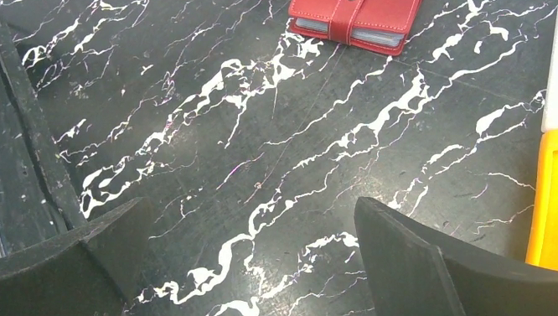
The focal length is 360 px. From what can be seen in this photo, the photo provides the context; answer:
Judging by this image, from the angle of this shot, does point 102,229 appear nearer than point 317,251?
Yes

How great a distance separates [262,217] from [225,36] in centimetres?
18.8

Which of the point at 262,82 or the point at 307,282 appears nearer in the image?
the point at 307,282

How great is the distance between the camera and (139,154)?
1.160ft

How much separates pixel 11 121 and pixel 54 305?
439 mm

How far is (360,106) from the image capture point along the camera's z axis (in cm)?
31.4

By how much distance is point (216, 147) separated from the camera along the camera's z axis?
336 millimetres

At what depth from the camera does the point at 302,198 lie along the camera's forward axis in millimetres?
304

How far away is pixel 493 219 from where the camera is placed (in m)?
0.268

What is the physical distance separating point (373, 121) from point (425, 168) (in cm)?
5.5

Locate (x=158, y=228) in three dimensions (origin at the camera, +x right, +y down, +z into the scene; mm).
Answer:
(-110, 65, 327)

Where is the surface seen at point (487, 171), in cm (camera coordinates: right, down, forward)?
(15.4, 1.0, 27.8)

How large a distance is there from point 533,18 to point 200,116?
29.2 centimetres

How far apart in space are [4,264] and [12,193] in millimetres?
383

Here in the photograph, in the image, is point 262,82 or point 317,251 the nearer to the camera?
point 317,251

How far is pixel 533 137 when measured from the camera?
0.277 metres

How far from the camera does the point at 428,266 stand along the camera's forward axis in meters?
0.088

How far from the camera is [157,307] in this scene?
1.008 feet

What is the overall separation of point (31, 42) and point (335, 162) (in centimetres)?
41.0

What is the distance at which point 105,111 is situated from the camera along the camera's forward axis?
37.9 centimetres

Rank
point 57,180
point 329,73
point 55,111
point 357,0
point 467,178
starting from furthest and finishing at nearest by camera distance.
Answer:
point 55,111
point 57,180
point 329,73
point 357,0
point 467,178

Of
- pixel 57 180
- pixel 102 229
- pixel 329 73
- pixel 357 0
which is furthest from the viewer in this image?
pixel 57 180

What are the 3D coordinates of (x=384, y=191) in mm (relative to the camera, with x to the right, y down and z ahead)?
(82, 26, 291)
